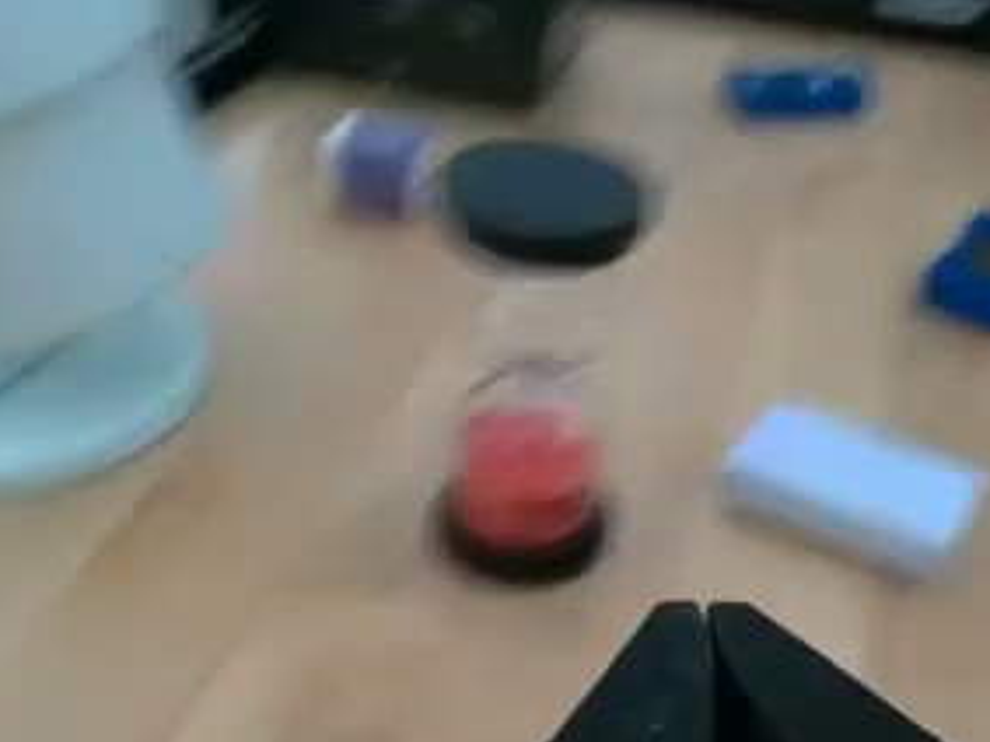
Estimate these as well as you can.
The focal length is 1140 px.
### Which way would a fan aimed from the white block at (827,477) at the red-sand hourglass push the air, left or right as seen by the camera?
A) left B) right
A)

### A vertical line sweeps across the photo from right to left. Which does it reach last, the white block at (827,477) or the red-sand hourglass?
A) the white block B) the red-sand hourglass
B)

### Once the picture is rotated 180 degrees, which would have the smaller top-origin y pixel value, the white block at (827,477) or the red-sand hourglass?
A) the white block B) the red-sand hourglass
A)

